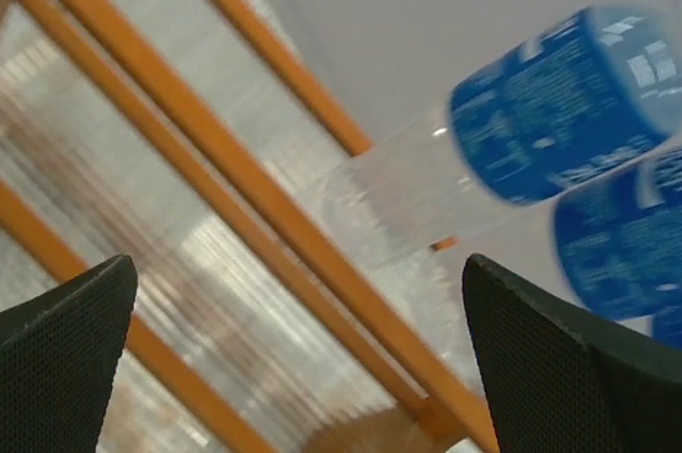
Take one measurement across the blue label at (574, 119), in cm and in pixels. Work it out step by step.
Actual span ≈ 5.9 cm
Opposite edges: (533, 39), (602, 172)
Span in pixels = √((602 − 533)² + (172 − 39)²) = 150 px
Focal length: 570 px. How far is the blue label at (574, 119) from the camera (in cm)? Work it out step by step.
Depth = focal length × actual span ÷ span in pixels = 570 × 5.9 ÷ 150 = 22.4 cm
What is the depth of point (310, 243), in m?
0.295
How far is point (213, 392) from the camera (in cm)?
37.2
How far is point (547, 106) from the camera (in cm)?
21.5
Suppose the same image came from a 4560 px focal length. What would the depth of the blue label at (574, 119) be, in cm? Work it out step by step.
Depth = focal length × actual span ÷ span in pixels = 4560 × 5.9 ÷ 150 = 179.4 cm
